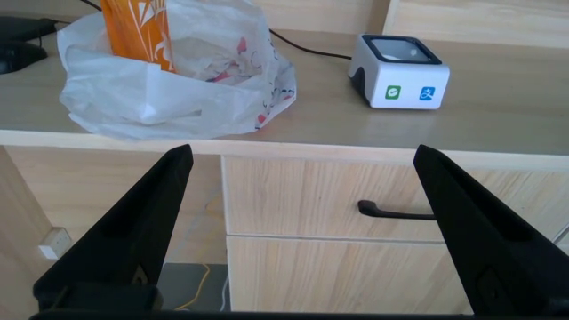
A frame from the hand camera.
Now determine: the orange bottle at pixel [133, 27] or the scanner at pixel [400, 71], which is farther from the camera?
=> The scanner, by depth.
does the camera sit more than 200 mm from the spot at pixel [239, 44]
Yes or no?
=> Yes.
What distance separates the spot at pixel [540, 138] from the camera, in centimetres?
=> Estimated at 32 cm.
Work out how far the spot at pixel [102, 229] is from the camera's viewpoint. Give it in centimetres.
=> Approximately 8 cm.
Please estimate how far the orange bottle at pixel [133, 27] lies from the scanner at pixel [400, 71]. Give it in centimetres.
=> They're about 29 cm apart.
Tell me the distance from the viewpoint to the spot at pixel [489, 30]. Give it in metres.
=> I'd say 0.73 m.
